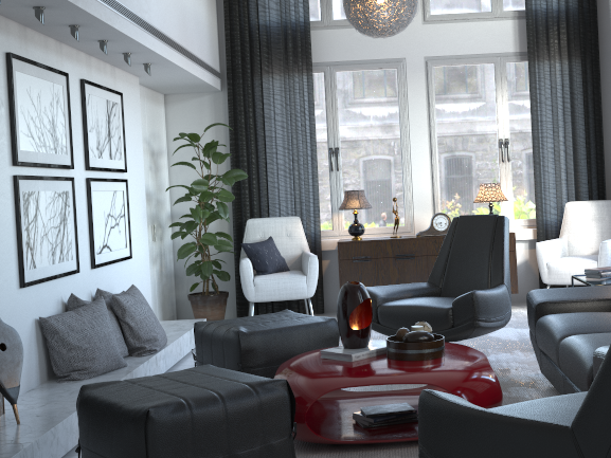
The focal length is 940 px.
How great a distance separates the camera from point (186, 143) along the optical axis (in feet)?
26.0

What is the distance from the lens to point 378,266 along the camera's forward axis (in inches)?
289

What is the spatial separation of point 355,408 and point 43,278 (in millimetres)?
1670

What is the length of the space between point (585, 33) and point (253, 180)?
2.97 m

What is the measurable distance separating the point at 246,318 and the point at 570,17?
4202 millimetres

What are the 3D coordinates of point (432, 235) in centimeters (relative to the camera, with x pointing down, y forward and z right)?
(5, 752, 103)

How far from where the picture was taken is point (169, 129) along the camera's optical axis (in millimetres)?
7933

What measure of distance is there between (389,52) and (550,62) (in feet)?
4.36

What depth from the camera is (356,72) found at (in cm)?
780

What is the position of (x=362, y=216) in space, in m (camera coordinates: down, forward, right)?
(-0.11, 7.85, 0.48)

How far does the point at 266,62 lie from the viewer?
7722 millimetres

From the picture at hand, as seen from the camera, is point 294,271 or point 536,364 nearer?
point 536,364

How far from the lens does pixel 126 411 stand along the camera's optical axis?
9.92 feet

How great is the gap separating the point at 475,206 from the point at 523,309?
3.32ft

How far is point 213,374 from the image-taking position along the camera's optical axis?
11.2 ft

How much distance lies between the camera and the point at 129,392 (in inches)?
126

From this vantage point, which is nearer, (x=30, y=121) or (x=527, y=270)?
(x=30, y=121)

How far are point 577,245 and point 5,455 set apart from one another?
5.19 m

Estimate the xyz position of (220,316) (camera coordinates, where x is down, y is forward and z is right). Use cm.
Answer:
(68, 739, -65)

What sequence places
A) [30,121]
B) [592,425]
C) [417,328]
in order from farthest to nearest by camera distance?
[30,121] → [417,328] → [592,425]

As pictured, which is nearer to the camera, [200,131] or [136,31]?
[136,31]

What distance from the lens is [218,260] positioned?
7947 mm

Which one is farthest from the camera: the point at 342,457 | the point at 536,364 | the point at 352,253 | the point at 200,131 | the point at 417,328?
the point at 200,131
